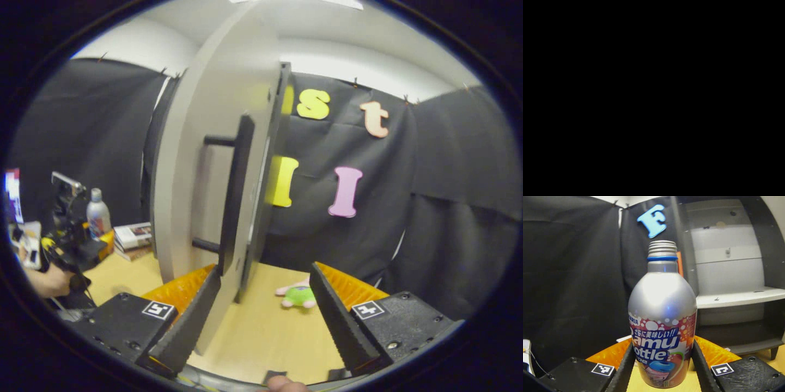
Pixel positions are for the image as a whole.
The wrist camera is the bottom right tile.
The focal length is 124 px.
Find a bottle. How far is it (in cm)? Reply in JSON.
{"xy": [663, 323], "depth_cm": 8.5}
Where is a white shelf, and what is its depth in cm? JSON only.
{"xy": [741, 298], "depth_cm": 30.4}
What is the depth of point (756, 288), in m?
0.49
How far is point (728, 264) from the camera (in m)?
0.54
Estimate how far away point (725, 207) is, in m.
0.53
